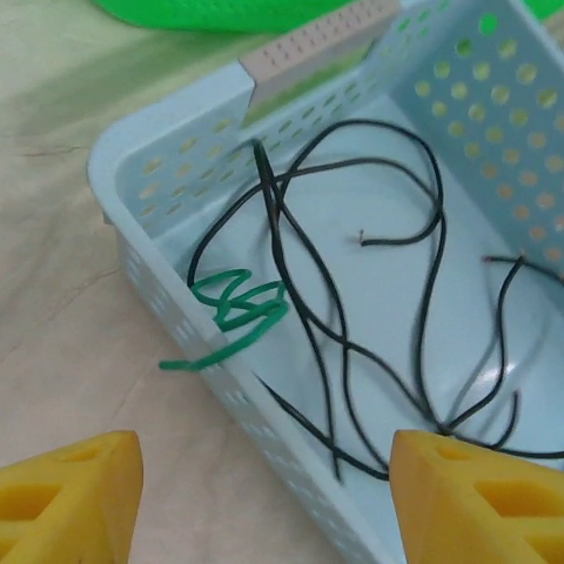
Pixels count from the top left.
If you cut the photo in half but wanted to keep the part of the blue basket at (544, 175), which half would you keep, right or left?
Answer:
right
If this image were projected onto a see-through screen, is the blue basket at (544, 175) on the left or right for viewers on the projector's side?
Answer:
right
